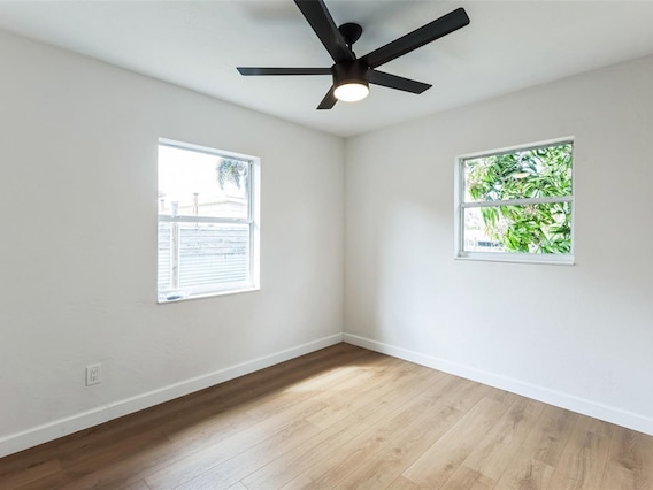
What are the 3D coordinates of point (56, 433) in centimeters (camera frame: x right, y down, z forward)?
(-170, 119, 225)

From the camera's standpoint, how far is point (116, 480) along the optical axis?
6.11 ft

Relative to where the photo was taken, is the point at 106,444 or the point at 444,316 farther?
the point at 444,316

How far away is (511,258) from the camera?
287cm

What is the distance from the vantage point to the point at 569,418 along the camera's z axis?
7.84 ft

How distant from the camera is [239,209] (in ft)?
10.9

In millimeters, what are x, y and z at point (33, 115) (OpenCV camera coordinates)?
(-1780, -789, 2169)

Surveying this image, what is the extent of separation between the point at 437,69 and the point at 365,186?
1.64 m

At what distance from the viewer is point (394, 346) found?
3.66 m

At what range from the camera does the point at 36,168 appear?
7.14ft

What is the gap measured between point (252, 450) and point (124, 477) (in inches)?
26.2

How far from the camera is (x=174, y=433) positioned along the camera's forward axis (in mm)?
2296

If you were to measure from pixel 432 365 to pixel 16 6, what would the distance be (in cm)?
388

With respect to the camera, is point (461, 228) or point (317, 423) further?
point (461, 228)

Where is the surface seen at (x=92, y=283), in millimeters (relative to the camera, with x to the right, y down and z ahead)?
(-1579, 261, 2392)

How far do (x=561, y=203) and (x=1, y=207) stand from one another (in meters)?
3.74

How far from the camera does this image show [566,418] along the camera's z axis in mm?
2389

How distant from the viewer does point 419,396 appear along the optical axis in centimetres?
275

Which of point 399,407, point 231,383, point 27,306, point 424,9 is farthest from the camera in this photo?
point 231,383

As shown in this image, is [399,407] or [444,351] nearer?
[399,407]

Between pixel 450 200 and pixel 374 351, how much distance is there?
1.83 m

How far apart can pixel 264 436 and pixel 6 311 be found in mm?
1711

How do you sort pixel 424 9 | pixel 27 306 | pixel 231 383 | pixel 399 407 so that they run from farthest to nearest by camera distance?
1. pixel 231 383
2. pixel 399 407
3. pixel 27 306
4. pixel 424 9
